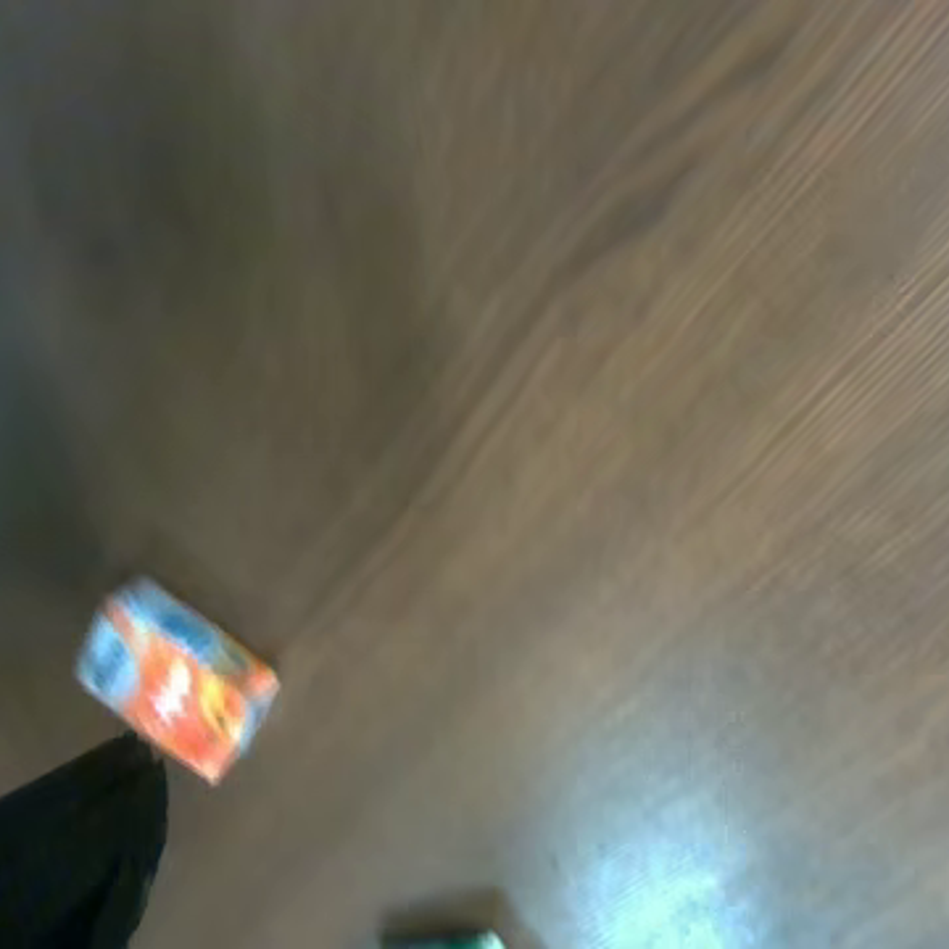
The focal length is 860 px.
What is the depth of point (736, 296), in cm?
25.7
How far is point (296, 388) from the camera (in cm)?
31.7
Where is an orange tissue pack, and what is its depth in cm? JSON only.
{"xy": [164, 670], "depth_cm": 37.5}
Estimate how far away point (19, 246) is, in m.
0.34
